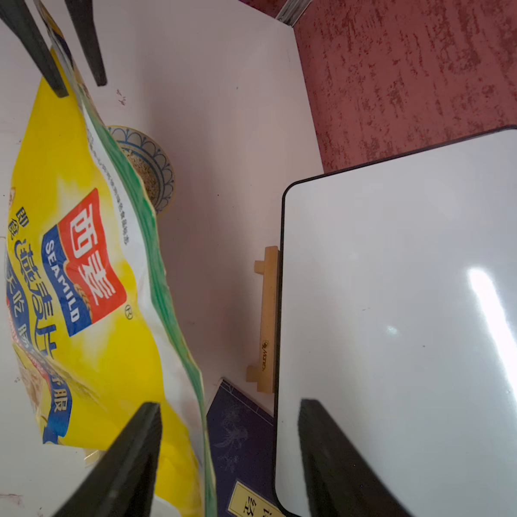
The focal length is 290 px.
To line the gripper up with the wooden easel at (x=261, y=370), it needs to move 0.044 m to the right.
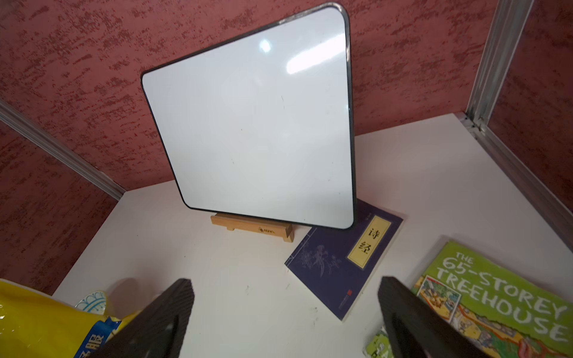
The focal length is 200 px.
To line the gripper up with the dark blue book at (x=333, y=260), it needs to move 0.085 m to the right.
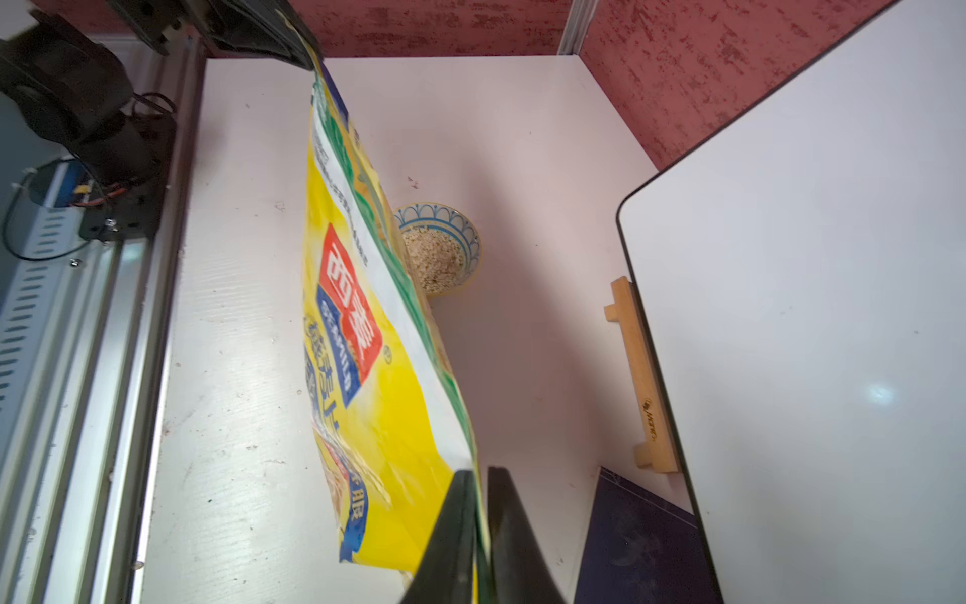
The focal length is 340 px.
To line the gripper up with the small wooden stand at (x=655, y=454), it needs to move 0.163 m to the right.
